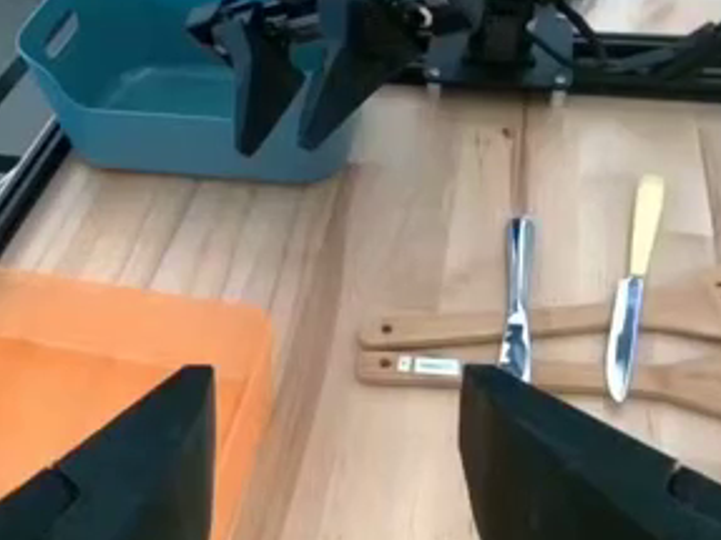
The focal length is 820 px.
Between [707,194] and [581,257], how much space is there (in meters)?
0.123

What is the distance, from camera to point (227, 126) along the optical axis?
2.007 feet

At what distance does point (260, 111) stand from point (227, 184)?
222mm

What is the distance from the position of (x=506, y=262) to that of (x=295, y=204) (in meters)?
0.170

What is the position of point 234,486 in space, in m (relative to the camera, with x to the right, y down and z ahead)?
(-0.073, 0.125, 0.464)

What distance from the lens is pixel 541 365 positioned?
1.759ft

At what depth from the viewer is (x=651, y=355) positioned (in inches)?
21.39

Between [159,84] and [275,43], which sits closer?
[275,43]

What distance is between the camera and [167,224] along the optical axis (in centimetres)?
63.8

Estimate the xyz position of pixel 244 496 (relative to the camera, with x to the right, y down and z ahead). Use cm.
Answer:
(-6.9, 13.3, 47.5)

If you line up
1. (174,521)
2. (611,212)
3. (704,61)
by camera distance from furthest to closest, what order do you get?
(704,61) > (611,212) > (174,521)

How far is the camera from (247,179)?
66.5 centimetres

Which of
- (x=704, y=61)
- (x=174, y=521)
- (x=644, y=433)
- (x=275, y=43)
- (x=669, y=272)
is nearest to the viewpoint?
(x=174, y=521)

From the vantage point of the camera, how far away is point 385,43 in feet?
1.390

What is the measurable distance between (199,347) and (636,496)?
462 mm

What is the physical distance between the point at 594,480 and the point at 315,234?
0.555 metres

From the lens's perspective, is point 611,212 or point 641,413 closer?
point 641,413

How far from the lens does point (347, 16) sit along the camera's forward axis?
404mm

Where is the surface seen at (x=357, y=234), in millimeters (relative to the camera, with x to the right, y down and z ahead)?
(-4, -27, 624)

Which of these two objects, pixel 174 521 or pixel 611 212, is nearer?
pixel 174 521

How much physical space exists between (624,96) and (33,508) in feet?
2.419

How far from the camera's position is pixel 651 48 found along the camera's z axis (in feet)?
2.444

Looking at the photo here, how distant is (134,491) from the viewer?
6.8 cm
